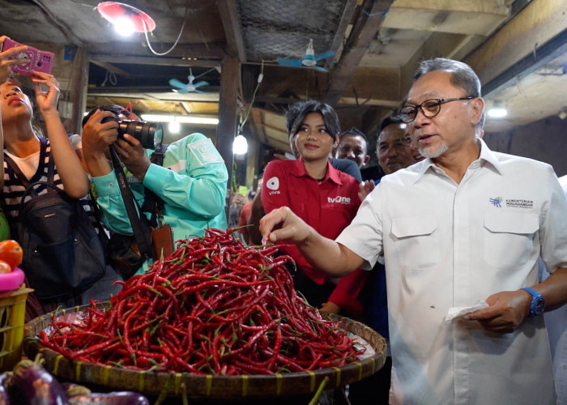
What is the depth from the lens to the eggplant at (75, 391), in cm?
101.5
